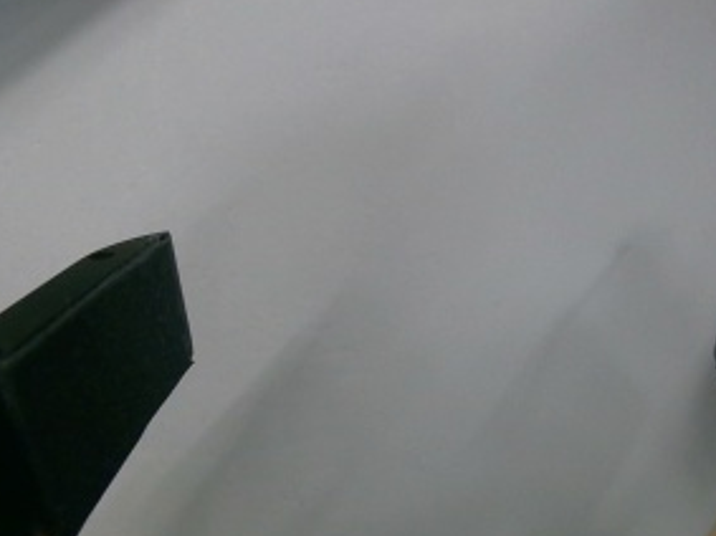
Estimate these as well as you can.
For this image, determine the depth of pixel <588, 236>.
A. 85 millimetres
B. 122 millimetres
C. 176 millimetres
B.
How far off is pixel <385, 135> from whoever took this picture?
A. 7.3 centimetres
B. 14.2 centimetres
B.
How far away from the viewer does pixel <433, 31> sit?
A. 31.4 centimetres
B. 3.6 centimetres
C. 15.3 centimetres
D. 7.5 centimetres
C.
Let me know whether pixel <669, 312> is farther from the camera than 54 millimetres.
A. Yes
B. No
A.
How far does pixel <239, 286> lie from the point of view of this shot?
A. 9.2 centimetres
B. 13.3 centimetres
B.
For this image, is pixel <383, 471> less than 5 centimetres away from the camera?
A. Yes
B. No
B.
